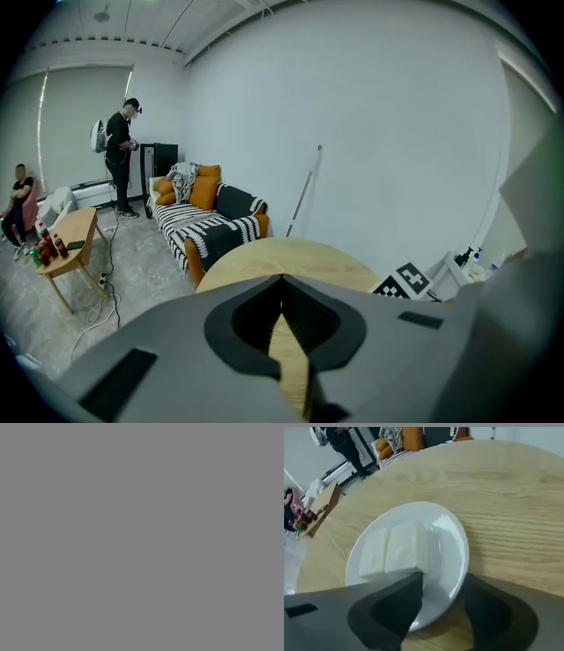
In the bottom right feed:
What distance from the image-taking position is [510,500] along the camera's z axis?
13.0cm

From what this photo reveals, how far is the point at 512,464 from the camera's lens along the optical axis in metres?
0.159

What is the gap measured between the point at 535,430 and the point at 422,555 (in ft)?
2.198

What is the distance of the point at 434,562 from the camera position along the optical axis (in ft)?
0.388

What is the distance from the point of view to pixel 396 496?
0.223 meters

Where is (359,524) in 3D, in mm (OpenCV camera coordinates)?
(-117, -22, 219)

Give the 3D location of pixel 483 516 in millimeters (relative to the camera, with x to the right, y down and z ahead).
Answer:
(70, -25, 136)

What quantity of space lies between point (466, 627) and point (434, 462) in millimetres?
294

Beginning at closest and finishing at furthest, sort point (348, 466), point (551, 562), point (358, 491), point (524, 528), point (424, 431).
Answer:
point (551, 562), point (524, 528), point (358, 491), point (424, 431), point (348, 466)

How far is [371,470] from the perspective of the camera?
239.3 cm

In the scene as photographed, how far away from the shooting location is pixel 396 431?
1.128 m

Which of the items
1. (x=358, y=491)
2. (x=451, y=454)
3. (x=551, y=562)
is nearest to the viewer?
(x=551, y=562)

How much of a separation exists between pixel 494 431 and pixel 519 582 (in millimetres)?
672

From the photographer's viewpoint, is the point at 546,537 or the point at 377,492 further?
the point at 377,492

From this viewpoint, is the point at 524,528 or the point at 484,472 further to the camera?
the point at 484,472

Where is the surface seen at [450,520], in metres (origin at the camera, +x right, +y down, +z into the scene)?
(0.026, -0.018, 0.119)

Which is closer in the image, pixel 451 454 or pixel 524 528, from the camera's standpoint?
pixel 524 528

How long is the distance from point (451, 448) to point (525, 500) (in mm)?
248

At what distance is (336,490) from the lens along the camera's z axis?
4.892 feet

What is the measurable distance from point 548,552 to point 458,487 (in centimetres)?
14.8

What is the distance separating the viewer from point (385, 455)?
135.0 cm

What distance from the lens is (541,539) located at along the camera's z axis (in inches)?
3.75

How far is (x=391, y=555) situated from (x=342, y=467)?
3.570 m
